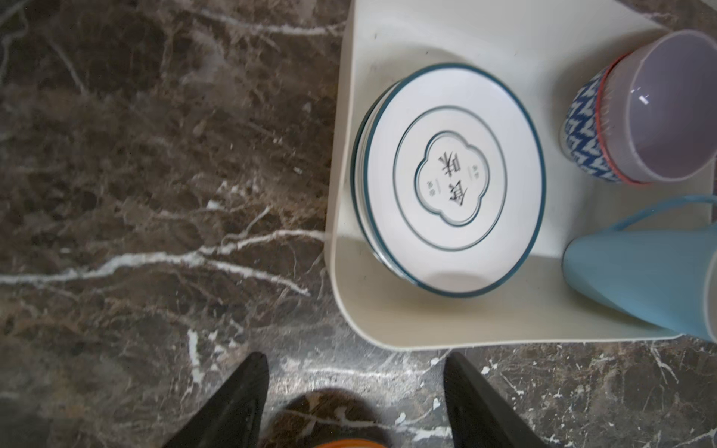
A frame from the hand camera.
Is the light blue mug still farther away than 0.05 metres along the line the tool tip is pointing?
Yes

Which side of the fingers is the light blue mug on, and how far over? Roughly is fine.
Right 0.25 metres

